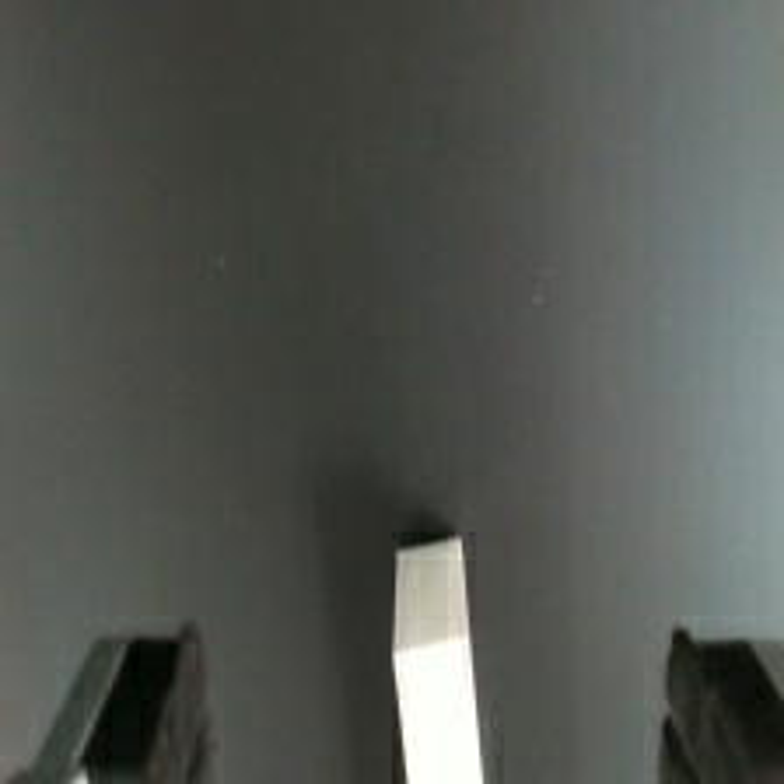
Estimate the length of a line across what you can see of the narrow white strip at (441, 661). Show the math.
True span ≈ 2.1 cm
Edge pixels: (393, 665), (470, 659)
Span in pixels = √((470 - 393)² + (665 - 659)²) = 77 px
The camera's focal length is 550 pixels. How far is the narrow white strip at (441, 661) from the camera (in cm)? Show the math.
Distance = focal length · true span / span in pixels = 550 · 2.1 / 77 = 15.0 cm
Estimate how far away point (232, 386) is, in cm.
17.0
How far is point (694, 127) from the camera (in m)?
0.149
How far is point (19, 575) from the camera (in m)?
0.187
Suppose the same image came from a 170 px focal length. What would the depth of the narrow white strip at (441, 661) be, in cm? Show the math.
Distance = focal length · true span / span in pixels = 170 · 2.1 / 77 = 4.6 cm
